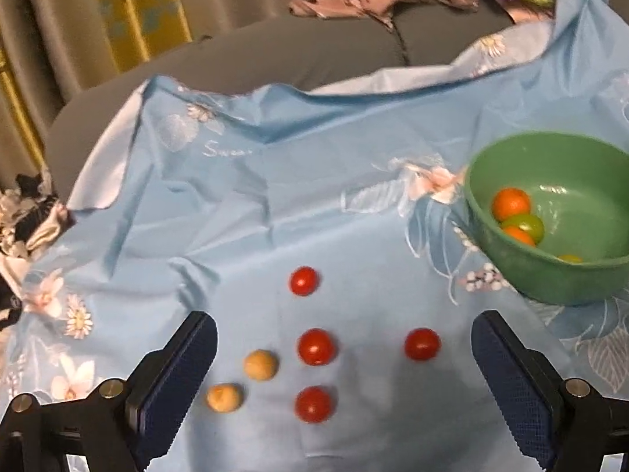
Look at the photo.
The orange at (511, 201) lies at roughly 339 mm from the camera.
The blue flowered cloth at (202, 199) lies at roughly 481 mm from the camera.
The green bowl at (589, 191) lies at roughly 343 mm from the camera.
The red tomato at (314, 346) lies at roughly 267 mm from the camera.
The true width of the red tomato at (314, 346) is 30 mm.
